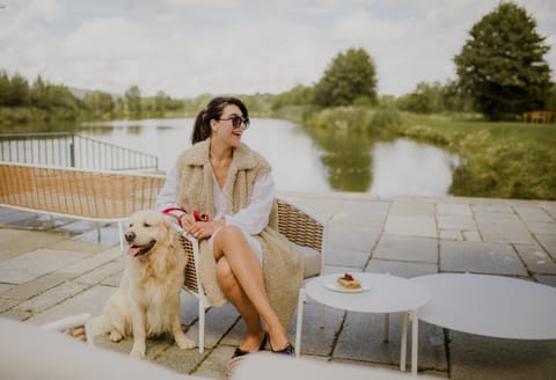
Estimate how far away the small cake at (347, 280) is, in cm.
257.0
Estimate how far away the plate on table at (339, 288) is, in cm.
254.8
